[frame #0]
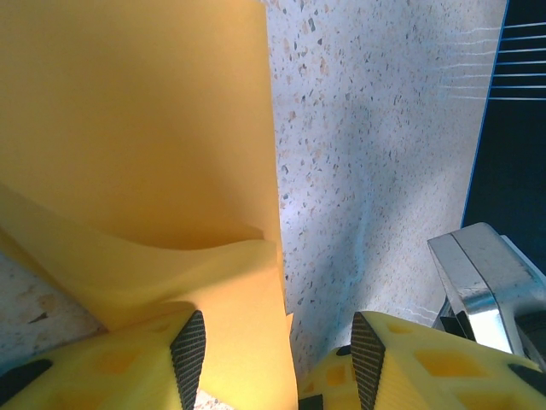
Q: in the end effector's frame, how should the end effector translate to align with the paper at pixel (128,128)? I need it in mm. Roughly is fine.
33 mm to the left and 55 mm up
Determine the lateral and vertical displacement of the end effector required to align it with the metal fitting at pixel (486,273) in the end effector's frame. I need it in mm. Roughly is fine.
67 mm to the right and 5 mm up
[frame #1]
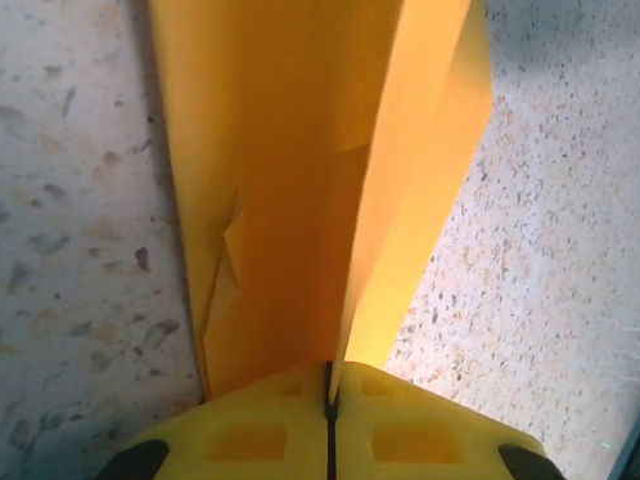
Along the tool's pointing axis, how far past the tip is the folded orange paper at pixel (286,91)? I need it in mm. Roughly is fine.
17 mm
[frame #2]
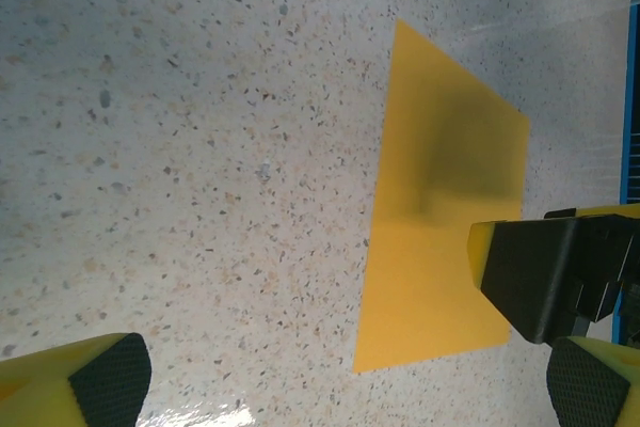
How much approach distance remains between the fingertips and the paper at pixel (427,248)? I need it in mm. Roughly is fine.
154 mm
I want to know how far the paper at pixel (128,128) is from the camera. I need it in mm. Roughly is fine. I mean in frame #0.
73 mm
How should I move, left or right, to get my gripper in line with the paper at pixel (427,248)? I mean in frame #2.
right
